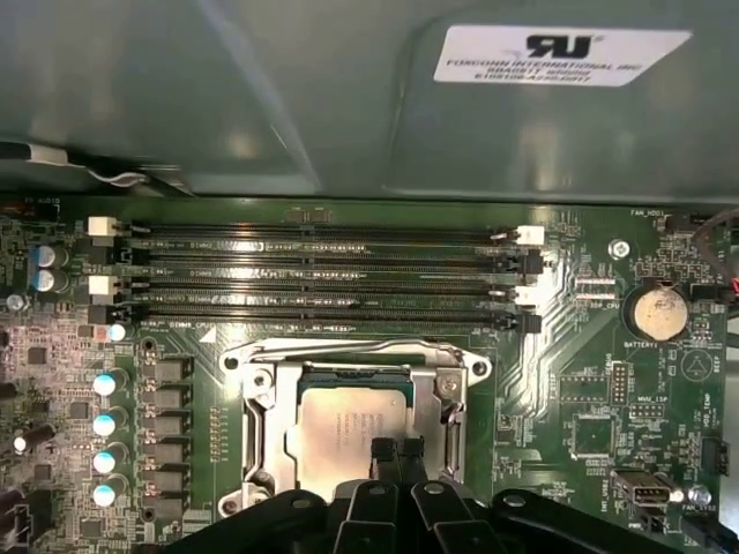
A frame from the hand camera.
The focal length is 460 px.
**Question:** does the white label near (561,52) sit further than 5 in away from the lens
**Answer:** No

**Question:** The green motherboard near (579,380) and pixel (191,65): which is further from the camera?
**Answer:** green motherboard near (579,380)

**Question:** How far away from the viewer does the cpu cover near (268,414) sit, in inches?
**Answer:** 6.6

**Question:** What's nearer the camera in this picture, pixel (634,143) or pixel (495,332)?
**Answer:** pixel (634,143)

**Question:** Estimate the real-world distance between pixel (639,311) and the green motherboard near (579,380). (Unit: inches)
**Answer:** 1.3

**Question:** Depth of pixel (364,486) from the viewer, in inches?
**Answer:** 4.6

